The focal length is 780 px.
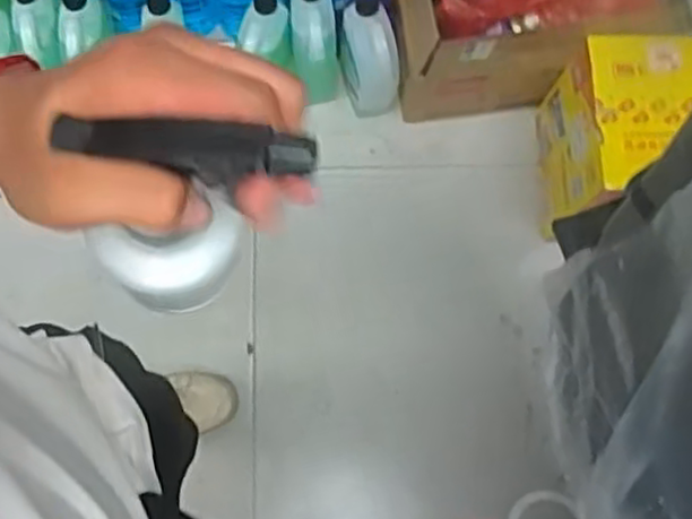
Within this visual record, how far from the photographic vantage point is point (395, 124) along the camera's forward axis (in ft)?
4.99

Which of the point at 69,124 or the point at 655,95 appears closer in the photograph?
the point at 69,124

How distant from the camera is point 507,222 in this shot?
59.41 inches

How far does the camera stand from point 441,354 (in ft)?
4.92

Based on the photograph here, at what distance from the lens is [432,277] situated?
5.037 ft

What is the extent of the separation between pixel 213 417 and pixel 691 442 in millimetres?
858

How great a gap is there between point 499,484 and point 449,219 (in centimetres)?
48.7

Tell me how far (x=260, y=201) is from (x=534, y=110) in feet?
4.25

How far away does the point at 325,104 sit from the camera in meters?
1.53

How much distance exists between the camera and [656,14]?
1.30 metres

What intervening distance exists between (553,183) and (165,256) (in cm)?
108.9

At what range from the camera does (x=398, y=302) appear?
1.54 m

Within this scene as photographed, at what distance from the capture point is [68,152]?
0.896 ft

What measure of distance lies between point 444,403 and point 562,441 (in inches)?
8.37

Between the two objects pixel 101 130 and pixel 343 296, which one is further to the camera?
pixel 343 296

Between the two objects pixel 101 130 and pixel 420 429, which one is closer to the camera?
pixel 101 130

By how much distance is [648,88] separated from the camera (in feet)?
4.11

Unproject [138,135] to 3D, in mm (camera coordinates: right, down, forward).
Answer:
(-73, -44, 269)

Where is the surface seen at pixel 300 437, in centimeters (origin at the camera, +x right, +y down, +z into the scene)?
(-8.9, 33.1, 148.2)

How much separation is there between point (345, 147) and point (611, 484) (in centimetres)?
92.9

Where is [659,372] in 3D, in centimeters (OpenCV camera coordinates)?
(25.0, 9.0, 66.1)

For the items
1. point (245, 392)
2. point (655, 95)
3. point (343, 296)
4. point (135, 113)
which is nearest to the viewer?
point (135, 113)

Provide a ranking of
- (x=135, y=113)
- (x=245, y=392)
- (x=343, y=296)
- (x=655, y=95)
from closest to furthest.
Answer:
(x=135, y=113), (x=655, y=95), (x=245, y=392), (x=343, y=296)
